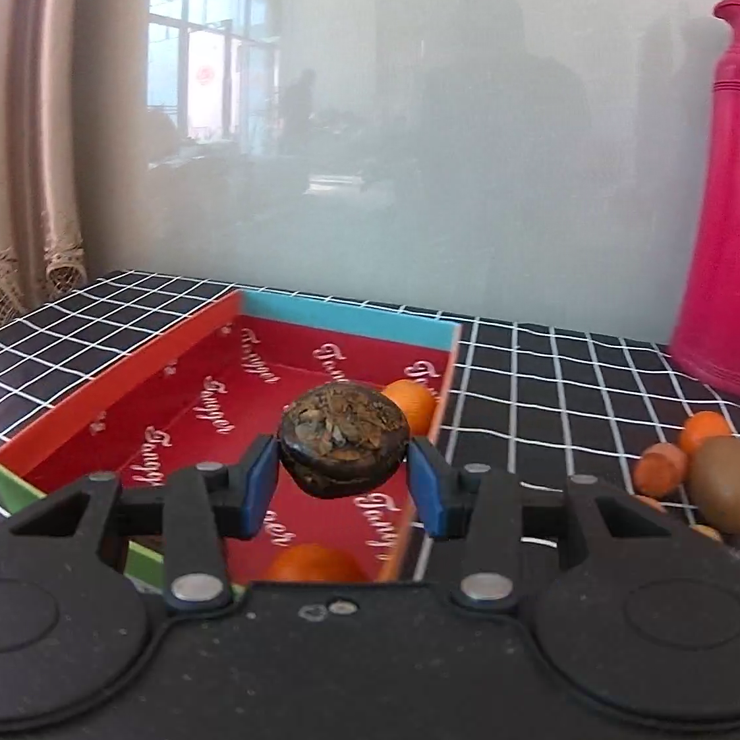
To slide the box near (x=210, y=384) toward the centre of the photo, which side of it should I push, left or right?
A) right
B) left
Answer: B
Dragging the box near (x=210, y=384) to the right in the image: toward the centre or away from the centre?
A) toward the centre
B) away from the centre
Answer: A
